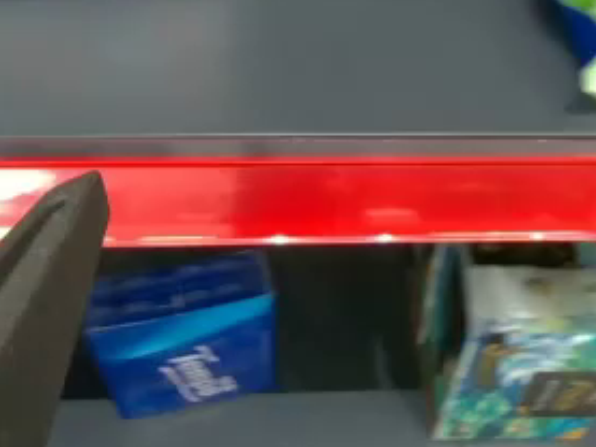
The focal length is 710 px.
Find the distance between pixel (242, 351) and the camera.
61.5 cm.
Between pixel (93, 71) and pixel (282, 344), what's the distance?
43.6 cm.
From where this photo was taken, how far away is pixel (362, 93)?
32.5 cm.
What depth does the camera see pixel (199, 325) at?
57.5 cm.
For this image, is pixel (93, 71) less than 74 cm away from the camera? (Y/N)
Y.
is pixel (203, 168) closer than 13 cm to the camera
(Y/N)
N.
how far away is pixel (112, 175) from the camera in this shot
29.6 cm.
